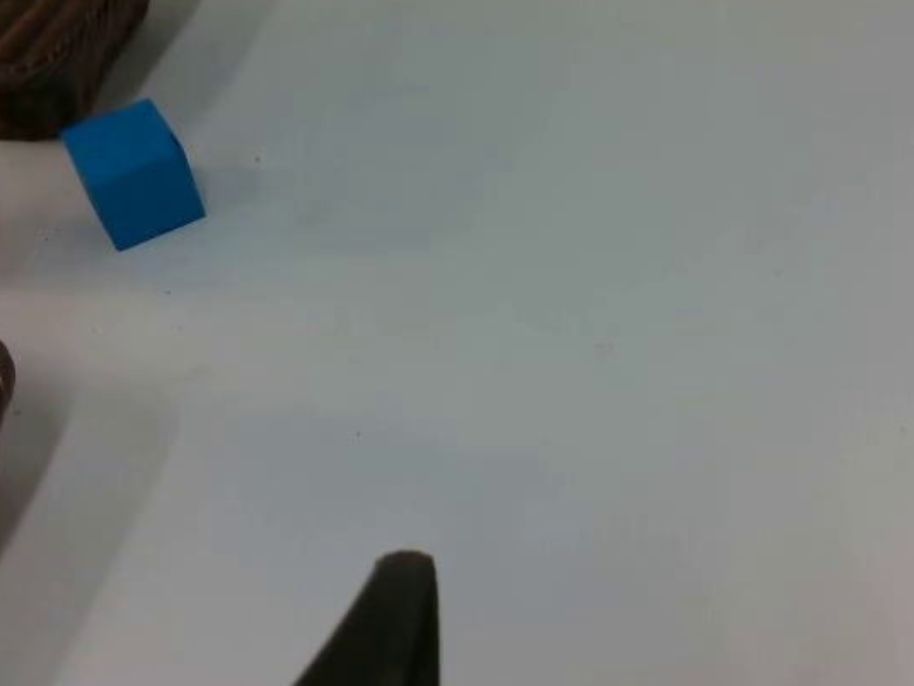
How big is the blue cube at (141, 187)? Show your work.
True size ≈ 6.7 cm
Opposite edges: (110, 114), (161, 235)
Size in pixels = √((161 − 110)² + (235 − 114)²) = 131 px
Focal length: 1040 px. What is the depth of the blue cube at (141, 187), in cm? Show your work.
Distance from the camera = focal length × true size / size in pixels = 1040 × 6.7 / 131 = 53.2 cm
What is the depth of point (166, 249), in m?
0.55
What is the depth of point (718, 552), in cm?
42.0
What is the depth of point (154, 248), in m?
0.55
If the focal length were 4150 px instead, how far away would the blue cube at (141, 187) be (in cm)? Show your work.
Distance from the camera = focal length × true size / size in pixels = 4150 × 6.7 / 131 = 212.3 cm
